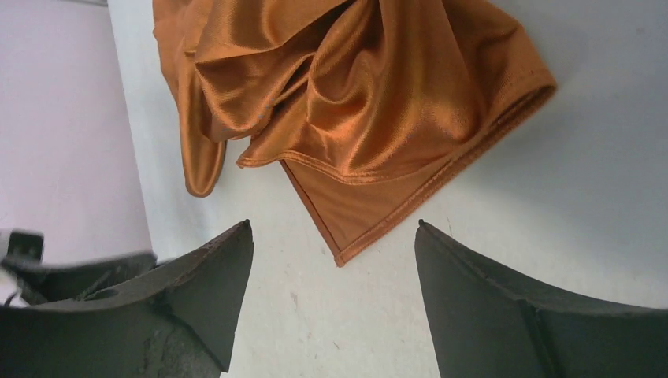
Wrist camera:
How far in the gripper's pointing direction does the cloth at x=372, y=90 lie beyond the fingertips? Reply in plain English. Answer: The approach-axis offset between the TCP and the cloth at x=372, y=90 is 2.3 inches.
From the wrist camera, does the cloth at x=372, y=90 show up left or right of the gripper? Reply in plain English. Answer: For alignment with the cloth at x=372, y=90, the direction of travel is right.
